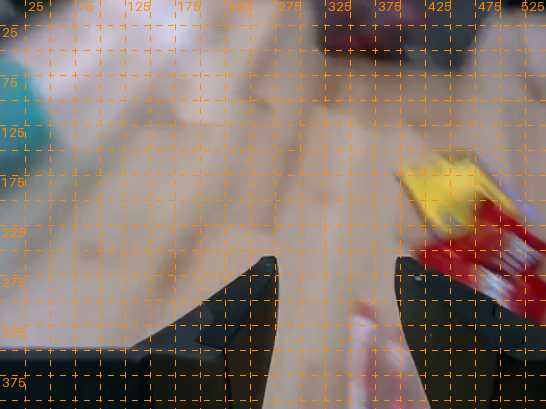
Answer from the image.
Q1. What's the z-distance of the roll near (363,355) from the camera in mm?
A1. 215

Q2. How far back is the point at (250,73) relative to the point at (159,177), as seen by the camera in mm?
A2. 93

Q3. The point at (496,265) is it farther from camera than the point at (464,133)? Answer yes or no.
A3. No.

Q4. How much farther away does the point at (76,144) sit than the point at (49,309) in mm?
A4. 104

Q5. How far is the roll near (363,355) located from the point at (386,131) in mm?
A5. 209

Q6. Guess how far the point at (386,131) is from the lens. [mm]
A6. 339

